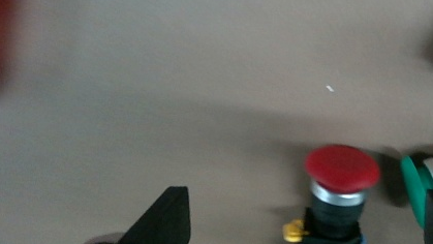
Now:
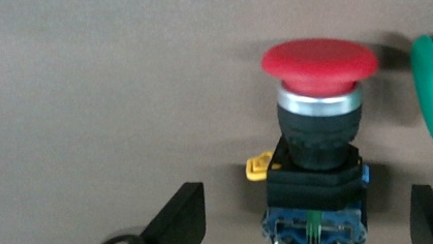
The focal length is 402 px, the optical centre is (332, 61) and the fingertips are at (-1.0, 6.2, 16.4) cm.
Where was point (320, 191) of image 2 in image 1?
out of view
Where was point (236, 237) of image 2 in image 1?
out of view
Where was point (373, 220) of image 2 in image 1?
out of view
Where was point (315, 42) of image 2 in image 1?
[338, 152]
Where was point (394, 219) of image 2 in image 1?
out of view
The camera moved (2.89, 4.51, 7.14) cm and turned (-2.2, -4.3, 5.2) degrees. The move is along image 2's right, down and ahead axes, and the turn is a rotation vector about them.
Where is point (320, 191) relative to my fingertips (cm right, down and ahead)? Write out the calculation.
Match in image 1: out of view, so can't triangulate
Estimated depth ≈ 13.6 cm
Right of the camera = (x - centre x) * depth / focal length = (320 - 332) * 13.6 / 402 = -0.4 cm
Down from the camera = (y - centre y) * depth / focal length = (191 - 61) * 13.6 / 402 = 4.4 cm
From the fingertips = (right, down, depth) - fingertips = (-0.4, 4.4, 13.6) - (-1.0, 6.2, 16.4) = (0.6, -1.8, -2.8) cm
Would closing now pinch that exact spot? no
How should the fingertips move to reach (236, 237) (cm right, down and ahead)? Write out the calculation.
Match in image 1: out of view, so can't triangulate
Estimated depth ≈ 17.4 cm
Right of the camera = (x - centre x) * depth / focal length = (236 - 332) * 17.4 / 402 = -4.2 cm
Down from the camera = (y - centre y) * depth / focal length = (237 - 61) * 17.4 / 402 = 7.6 cm
From the fingertips = (right, down, depth) - fingertips = (-4.2, 7.6, 17.4) - (-1.0, 6.2, 16.4) = (-3.2, 1.4, 1.0) cm
Would closing now pinch that exact spot? maybe
